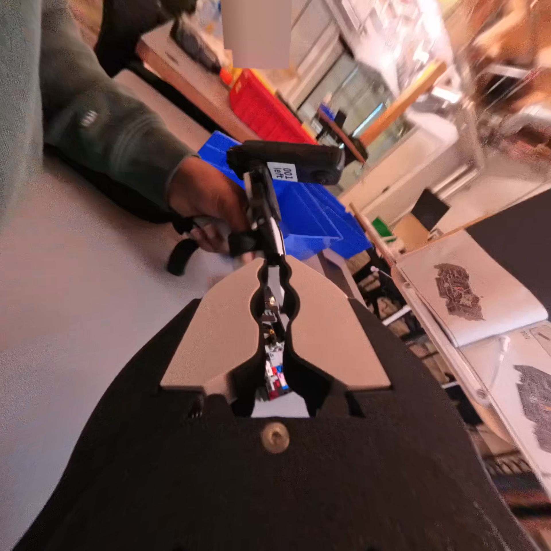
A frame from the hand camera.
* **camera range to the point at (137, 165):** 9.0 inches
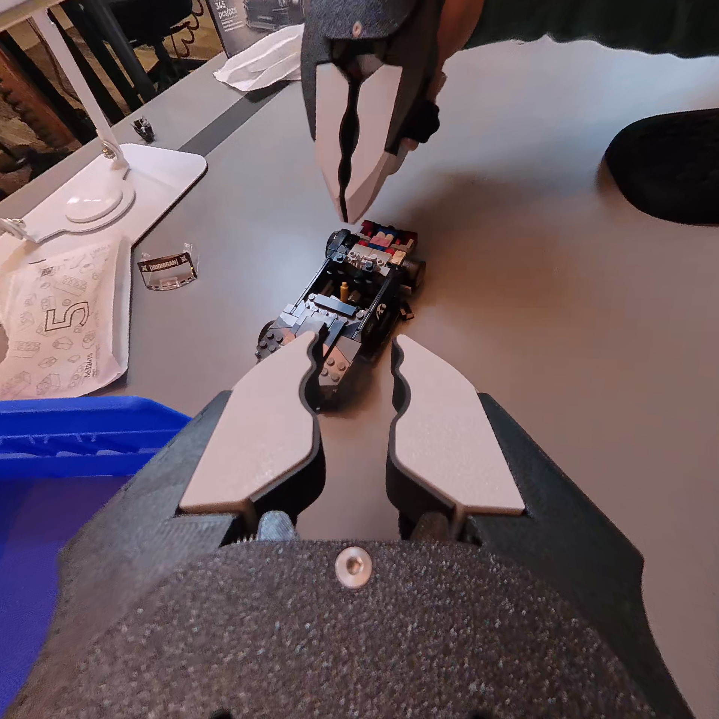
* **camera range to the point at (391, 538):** 6.7 inches
